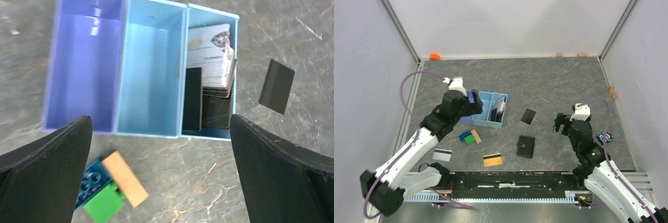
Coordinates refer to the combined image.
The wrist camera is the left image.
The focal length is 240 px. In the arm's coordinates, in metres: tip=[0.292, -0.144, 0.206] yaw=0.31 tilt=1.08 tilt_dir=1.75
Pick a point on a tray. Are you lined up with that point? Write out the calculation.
Tray: at (149, 123)
Going straight down, the gripper lands at: (127, 128)
Error right in the image ≈ 0.031 m
Error up in the image ≈ 0.007 m
Image right, in the arm's axes = (cos(yaw), sin(yaw)) = (cos(0.31), sin(0.31)) = (0.952, 0.305)
Image up, in the arm's axes = (-sin(yaw), cos(yaw)) = (-0.305, 0.952)
Move = error right × image right + error up × image up = 0.031 × (0.952, 0.305) + 0.007 × (-0.305, 0.952) = (0.027, 0.016) m
Target = tip + move = (0.292, -0.144) + (0.027, 0.016) = (0.319, -0.128) m
Distance to move = √(0.027² + 0.016²) = 0.031 m
Lined up (within 0.02 m)? 0.031 ≥ 0.02, so no
